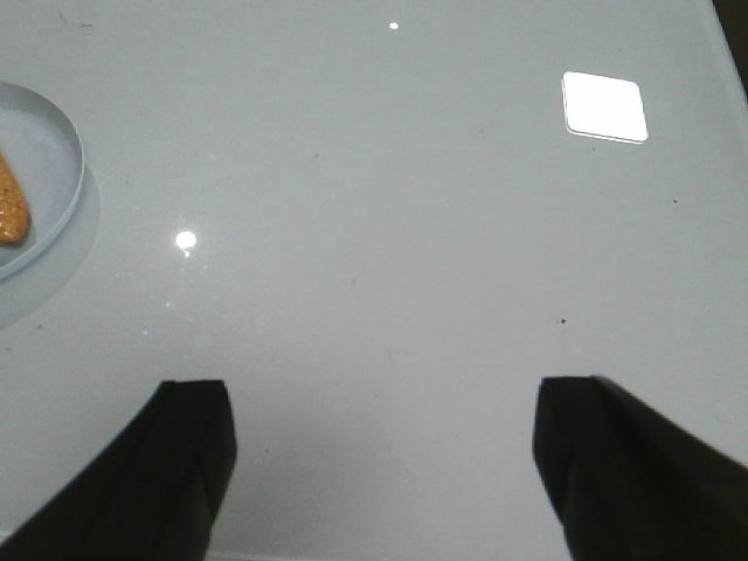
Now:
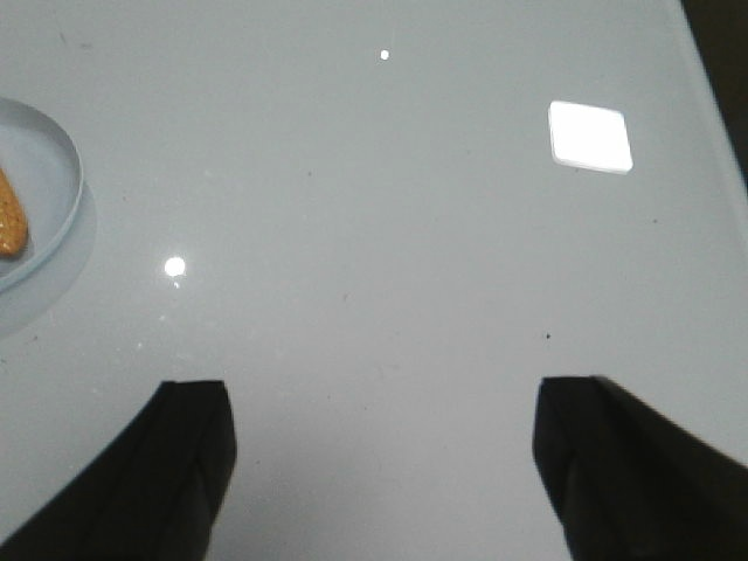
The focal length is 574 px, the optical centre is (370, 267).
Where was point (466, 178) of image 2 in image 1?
[477, 156]
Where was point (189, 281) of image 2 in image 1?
[195, 266]
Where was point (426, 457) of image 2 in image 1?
[436, 443]
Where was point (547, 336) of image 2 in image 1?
[562, 320]
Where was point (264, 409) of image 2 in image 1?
[272, 396]
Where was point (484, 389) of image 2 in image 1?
[496, 374]
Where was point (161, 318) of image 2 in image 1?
[167, 304]
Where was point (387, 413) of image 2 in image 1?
[397, 398]
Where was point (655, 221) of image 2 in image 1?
[672, 198]
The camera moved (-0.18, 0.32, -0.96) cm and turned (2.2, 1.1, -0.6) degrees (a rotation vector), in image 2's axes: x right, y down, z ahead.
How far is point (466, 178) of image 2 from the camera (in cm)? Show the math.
In image 1: (477, 156)
Lens distortion: small
With the camera's turn undone = (477, 156) rotated by (-2.2, -1.1, 0.6) degrees = (466, 180)
Shift in y = 180 − 178 = 2 px, too small to triangulate
Estimated depth ≈ 49.3 cm
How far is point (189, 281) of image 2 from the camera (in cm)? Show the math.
In image 1: (195, 266)
Lens distortion: small
With the camera's turn undone = (195, 266) rotated by (-2.2, -1.1, 0.6) degrees = (183, 286)
Shift in x = 183 − 189 = -6 px, too small to triangulate
Estimated depth ≈ 40.2 cm
